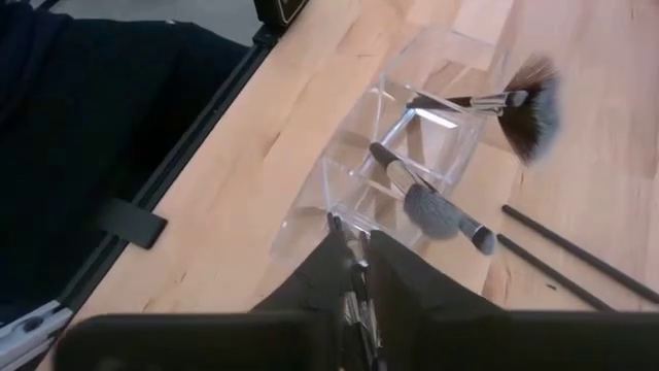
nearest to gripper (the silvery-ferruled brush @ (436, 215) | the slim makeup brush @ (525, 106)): silvery-ferruled brush
